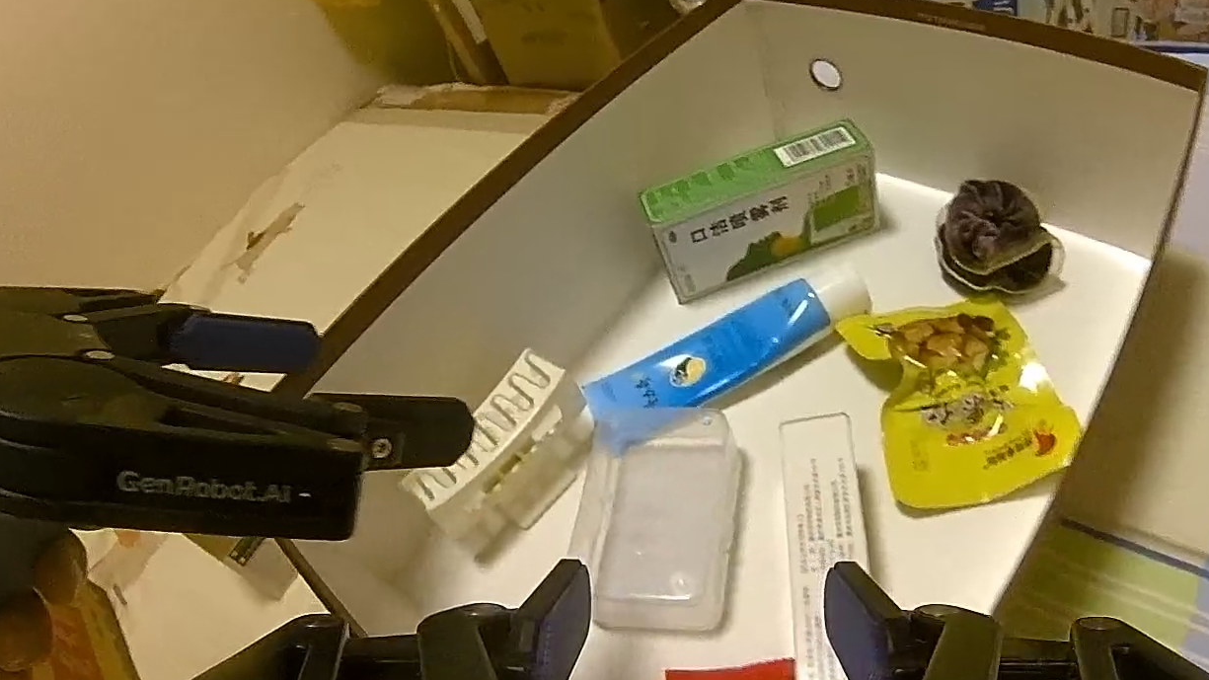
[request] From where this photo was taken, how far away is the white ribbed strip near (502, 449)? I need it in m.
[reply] 0.287m.
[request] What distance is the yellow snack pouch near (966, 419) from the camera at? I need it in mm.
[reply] 280mm.
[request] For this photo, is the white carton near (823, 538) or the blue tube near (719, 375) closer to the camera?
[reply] The white carton.
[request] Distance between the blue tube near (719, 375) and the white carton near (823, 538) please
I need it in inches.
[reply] 4.2in.
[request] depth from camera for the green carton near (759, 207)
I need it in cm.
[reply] 33.6cm.
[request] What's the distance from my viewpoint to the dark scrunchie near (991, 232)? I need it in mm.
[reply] 309mm.
